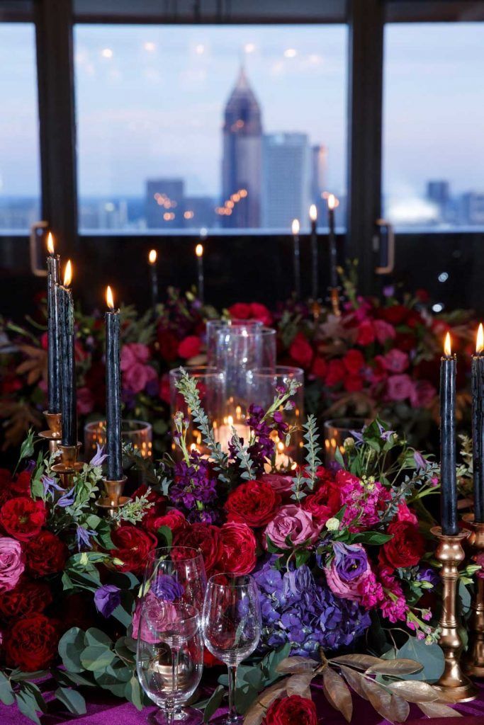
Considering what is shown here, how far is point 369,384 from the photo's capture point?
210cm

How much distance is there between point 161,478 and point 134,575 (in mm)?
153

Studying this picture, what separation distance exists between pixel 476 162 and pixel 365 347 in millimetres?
2735

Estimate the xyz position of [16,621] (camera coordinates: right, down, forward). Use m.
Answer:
(-0.25, 0.29, 1.00)

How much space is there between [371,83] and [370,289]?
39.6 inches

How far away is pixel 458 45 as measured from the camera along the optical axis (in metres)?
4.42

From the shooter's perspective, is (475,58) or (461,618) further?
(475,58)

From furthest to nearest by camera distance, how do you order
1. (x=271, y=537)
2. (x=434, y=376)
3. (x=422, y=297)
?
1. (x=422, y=297)
2. (x=434, y=376)
3. (x=271, y=537)

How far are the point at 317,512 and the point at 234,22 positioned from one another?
12.5 feet

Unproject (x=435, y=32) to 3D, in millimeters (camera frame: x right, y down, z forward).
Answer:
(946, -1612, 4395)

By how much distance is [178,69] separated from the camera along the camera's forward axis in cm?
439

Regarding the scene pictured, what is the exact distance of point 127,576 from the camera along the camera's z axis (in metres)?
1.03

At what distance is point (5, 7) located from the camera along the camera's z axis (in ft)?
14.0

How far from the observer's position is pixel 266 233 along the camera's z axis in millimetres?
4512

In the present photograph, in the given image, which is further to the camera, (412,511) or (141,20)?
(141,20)

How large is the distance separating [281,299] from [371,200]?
663mm

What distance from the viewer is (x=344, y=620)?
1.02 m

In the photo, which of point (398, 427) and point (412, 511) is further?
point (398, 427)

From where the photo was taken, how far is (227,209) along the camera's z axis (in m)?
4.50

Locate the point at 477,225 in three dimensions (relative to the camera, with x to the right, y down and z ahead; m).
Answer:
(1.19, -0.69, 4.53)

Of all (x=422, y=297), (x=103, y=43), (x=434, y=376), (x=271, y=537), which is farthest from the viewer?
(x=103, y=43)

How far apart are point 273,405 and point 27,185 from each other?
3.51 m

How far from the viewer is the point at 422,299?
2521 millimetres
